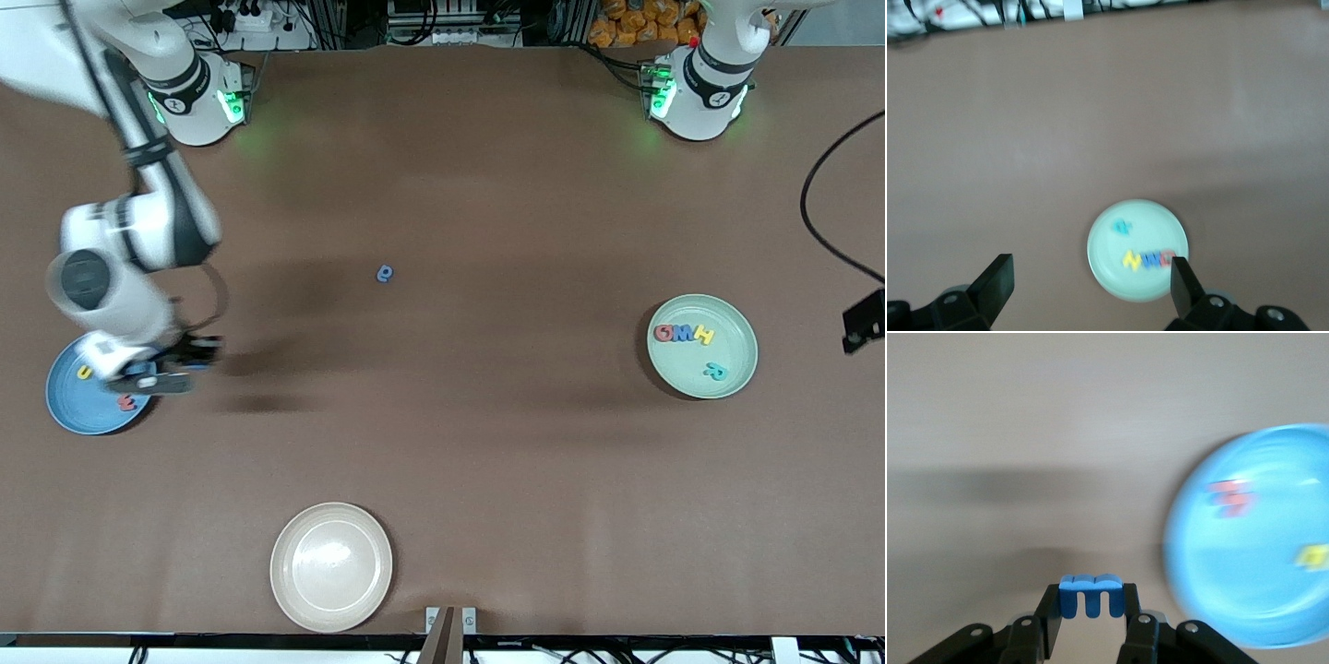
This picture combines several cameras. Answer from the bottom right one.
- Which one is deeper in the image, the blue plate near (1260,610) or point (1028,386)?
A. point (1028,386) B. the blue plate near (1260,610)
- B
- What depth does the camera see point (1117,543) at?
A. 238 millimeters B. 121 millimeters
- A
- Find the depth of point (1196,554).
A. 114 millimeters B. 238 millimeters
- B
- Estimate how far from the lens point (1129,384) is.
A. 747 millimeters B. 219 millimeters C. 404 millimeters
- B
